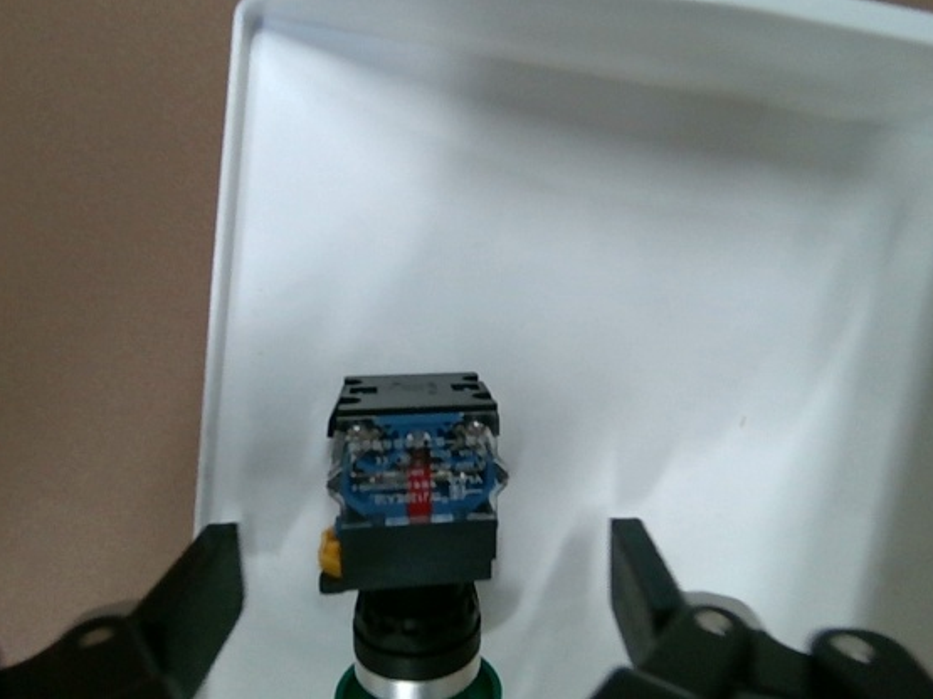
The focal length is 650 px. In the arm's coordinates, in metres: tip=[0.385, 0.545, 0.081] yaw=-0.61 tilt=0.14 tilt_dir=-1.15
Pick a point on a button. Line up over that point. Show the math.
Button: pixel (416, 540)
Spot straight below the gripper: (425, 535)
Gap right in the image ~ -0.003 m
Gap up in the image ~ 0.017 m
Image right, in the arm's axes = (cos(yaw), sin(yaw)) = (cos(-0.61), sin(-0.61)) = (0.820, -0.573)
Image up, in the arm's axes = (-sin(yaw), cos(yaw)) = (0.573, 0.820)
Move = gap right * image right + gap up * image up = -0.003 * (0.820, -0.573) + 0.017 * (0.573, 0.820) = (0.007, 0.016) m
Goal = tip + move = (0.385, 0.545) + (0.007, 0.016) = (0.392, 0.561) m
Length of the move = sqrt(0.007**2 + 0.016**2) = 0.017 m
Lined up already (within 0.02 m)? 0.017 < 0.02, so yes
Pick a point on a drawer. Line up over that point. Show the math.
Drawer: pixel (599, 229)
Spot straight below the gripper: (425, 535)
Gap right in the image ~ 0.046 m
Gap up in the image ~ 0.076 m
Image right, in the arm's axes = (cos(yaw), sin(yaw)) = (cos(-0.61), sin(-0.61)) = (0.820, -0.573)
Image up, in the arm's axes = (-sin(yaw), cos(yaw)) = (0.573, 0.820)
Move = gap right * image right + gap up * image up = 0.046 * (0.820, -0.573) + 0.076 * (0.573, 0.820) = (0.081, 0.036) m
Goal = tip + move = (0.385, 0.545) + (0.081, 0.036) = (0.466, 0.581) m
Length of the move = sqrt(0.081**2 + 0.036**2) = 0.089 m
Lined up already (within 0.02 m)? 0.089 >= 0.02, so no
